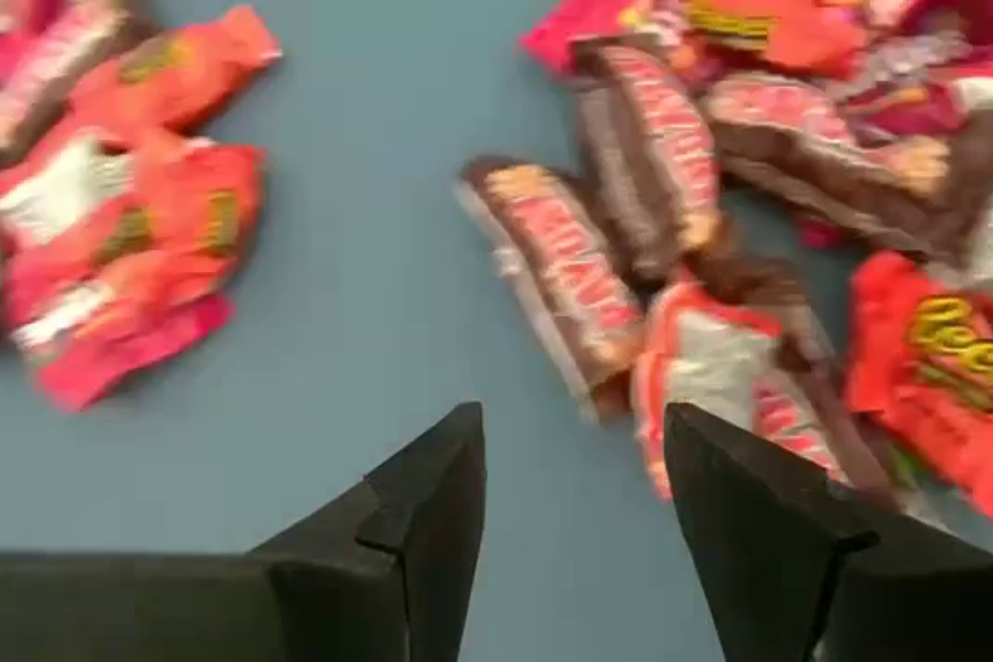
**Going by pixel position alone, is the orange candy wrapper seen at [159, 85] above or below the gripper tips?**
The orange candy wrapper seen at [159, 85] appears above the gripper tips in the picture.

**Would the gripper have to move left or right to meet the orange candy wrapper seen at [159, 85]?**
Left, that's it.

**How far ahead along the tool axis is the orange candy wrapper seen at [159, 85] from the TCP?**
Looks like 6.0 in.

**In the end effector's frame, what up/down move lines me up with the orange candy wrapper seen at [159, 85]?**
The gripper should go 2.7 in up.

